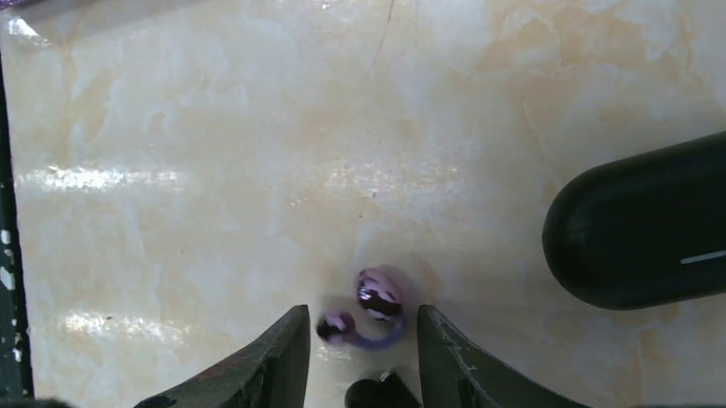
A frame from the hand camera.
Against the loose pinkish-purple earbud at <376, 302>, is the closed black oval case at <691, 218> down or up in the picture? up
Is the closed black oval case at <691, 218> right or left of the gripper's fingertips from this viewpoint? right
Taking the closed black oval case at <691, 218> as reference, does the loose pinkish-purple earbud at <376, 302> lie to the right or left of it in the picture? left
